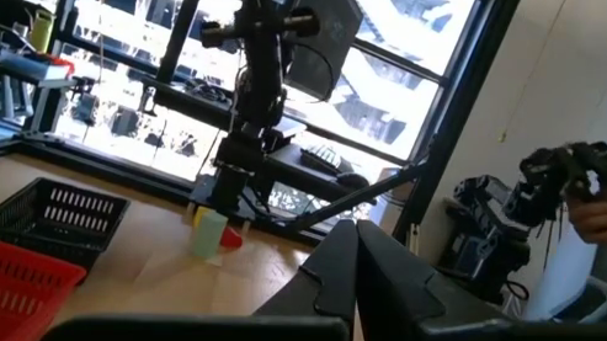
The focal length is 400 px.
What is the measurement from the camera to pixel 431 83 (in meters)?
3.589

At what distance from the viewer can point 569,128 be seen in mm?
3097

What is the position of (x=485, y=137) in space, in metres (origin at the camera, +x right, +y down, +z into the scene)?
(1.451, -0.265, 3.119)

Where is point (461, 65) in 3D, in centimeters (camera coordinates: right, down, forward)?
(137.8, -91.5, 342.5)

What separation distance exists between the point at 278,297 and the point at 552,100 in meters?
3.601

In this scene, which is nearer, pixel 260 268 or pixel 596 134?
pixel 260 268

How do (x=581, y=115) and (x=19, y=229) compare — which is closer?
(x=19, y=229)

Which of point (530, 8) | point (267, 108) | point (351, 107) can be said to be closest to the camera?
point (267, 108)

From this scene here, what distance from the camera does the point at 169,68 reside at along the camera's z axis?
1.234 meters

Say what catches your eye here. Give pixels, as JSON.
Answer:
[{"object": "person", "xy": [602, 223]}]

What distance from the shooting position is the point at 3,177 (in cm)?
59.7

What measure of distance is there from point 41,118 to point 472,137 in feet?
9.735

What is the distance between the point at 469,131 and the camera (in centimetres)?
318.0

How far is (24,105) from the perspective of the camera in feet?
8.965

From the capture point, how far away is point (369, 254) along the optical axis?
0.266ft

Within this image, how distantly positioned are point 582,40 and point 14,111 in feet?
13.626

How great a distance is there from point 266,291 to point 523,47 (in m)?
3.185

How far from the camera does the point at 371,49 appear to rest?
3468 mm
